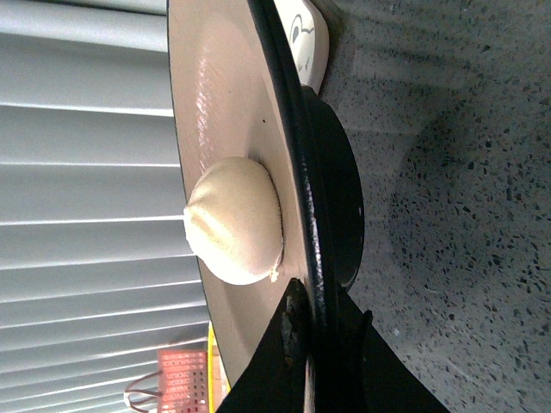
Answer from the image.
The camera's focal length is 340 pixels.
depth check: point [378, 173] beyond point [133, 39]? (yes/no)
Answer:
No.
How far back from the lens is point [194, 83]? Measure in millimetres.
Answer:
200 mm.
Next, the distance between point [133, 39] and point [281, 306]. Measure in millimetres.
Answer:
516 mm.
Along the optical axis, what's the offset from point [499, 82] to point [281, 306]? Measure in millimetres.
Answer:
-37 mm.
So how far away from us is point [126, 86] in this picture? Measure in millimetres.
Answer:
533 mm.
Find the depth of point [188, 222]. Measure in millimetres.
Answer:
144 mm.
